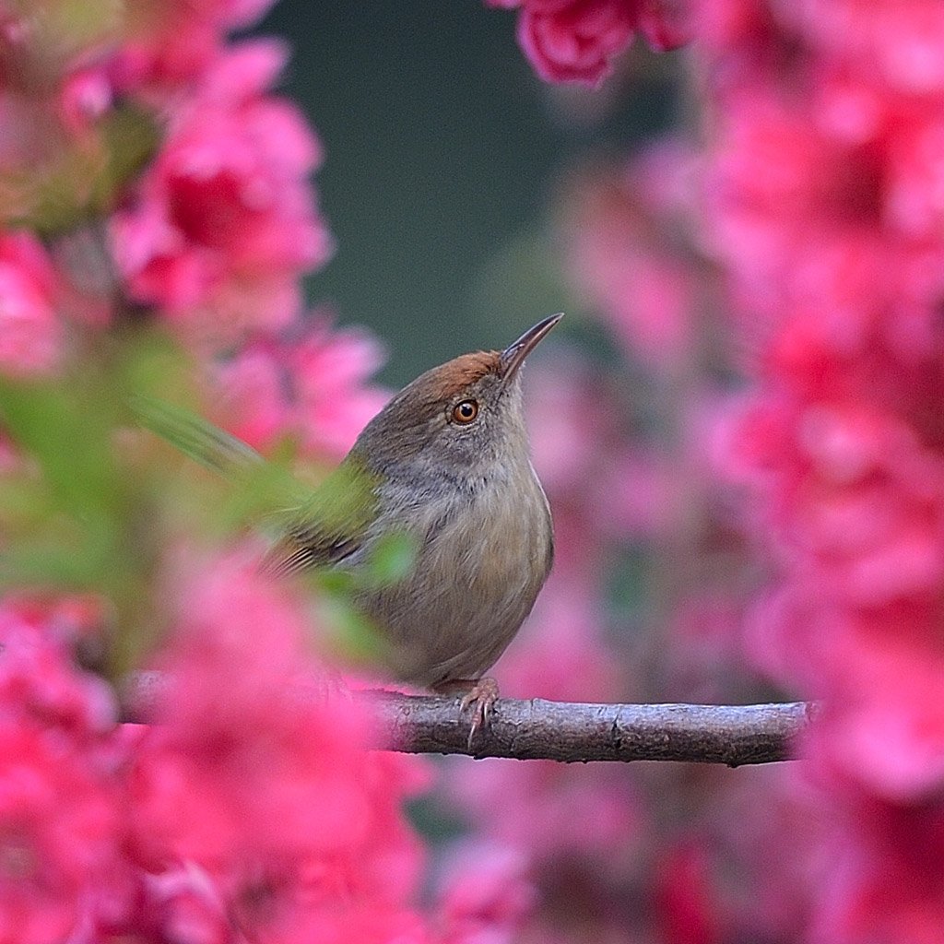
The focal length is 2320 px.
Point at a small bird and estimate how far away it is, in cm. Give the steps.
Pixel: (439, 511)
Opposite edges: (401, 390), (469, 741)
Apparent size = √((469 - 401)² + (741 - 390)²) = 358 px
Real size ≈ 6.2 cm
Distance = focal length · real size / apparent size = 2320 · 6.2 / 358 = 40.2 cm
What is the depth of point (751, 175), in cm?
28.5
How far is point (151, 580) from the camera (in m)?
0.20
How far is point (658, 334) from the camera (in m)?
0.45
